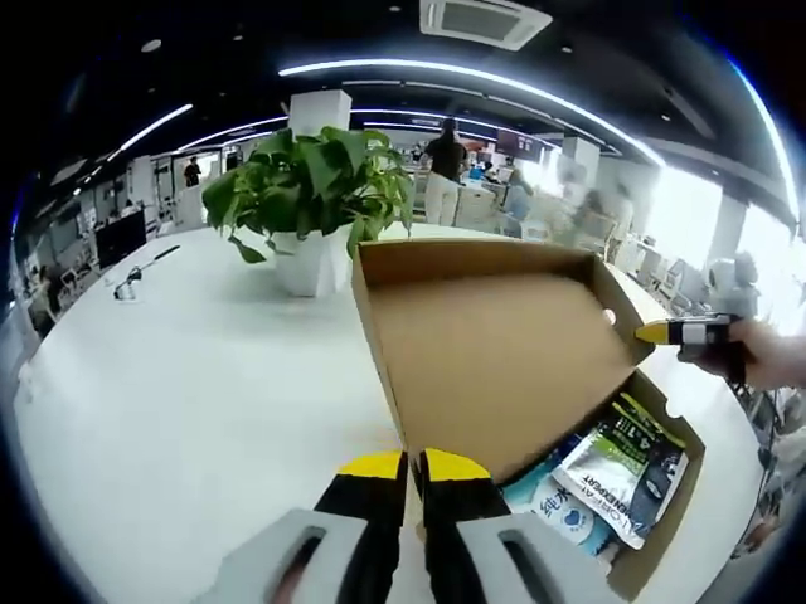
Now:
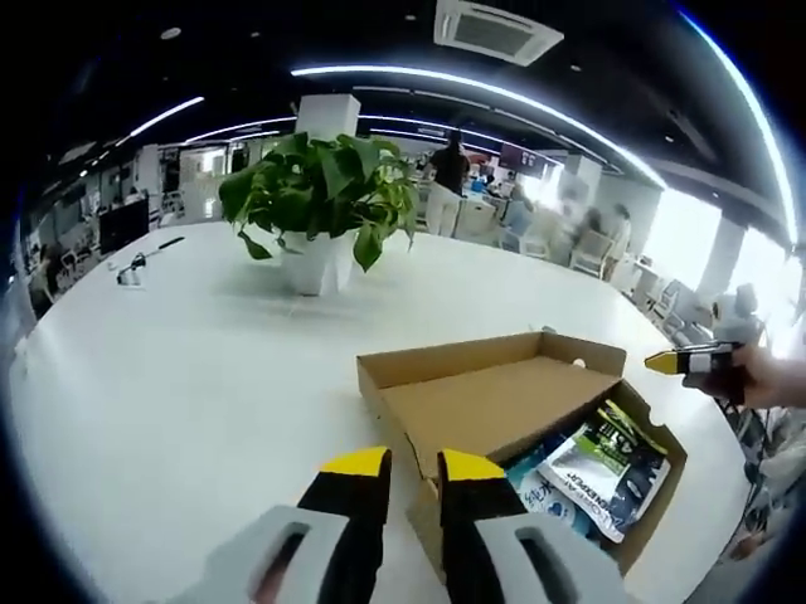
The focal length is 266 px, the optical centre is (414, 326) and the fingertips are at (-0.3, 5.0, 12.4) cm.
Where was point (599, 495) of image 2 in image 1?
[617, 499]
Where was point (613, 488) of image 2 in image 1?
[632, 490]
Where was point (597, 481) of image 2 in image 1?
[615, 483]
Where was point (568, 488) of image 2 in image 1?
[585, 494]
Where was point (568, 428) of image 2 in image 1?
[583, 427]
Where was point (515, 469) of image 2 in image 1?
[530, 476]
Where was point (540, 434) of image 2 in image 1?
[555, 436]
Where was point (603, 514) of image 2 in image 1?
[623, 519]
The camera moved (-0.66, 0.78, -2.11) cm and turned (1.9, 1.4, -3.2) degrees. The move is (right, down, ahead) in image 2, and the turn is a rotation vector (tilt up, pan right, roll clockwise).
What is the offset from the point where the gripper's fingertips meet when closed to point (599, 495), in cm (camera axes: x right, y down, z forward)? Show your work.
In image 1: (617, 499)
Lens distortion: too large to triangulate
Depth: about 15.8 cm
Right of the camera: about 16.5 cm
Down from the camera: about 15.1 cm
Offset = (right, down, depth) - fingertips = (16.5, 15.1, 15.8) - (-0.3, 5.0, 12.4) = (16.8, 10.1, 3.4) cm
Between the fingers? no
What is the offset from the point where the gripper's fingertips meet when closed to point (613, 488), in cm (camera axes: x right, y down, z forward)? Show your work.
In image 1: (632, 490)
Lens distortion: too large to triangulate
Depth: about 15.9 cm
Right of the camera: about 18.5 cm
Down from the camera: about 15.1 cm
Offset = (right, down, depth) - fingertips = (18.5, 15.1, 15.9) - (-0.3, 5.0, 12.4) = (18.8, 10.1, 3.5) cm
Between the fingers? no
